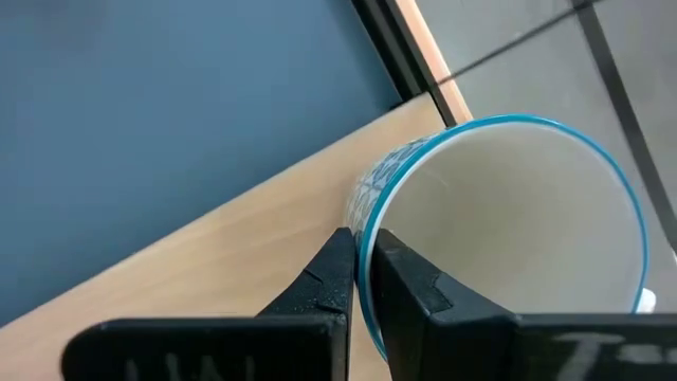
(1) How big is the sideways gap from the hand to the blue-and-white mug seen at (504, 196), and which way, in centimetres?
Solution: right by 6.2 cm
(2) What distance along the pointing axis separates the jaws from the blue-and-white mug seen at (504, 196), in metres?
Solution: approximately 0.044 m
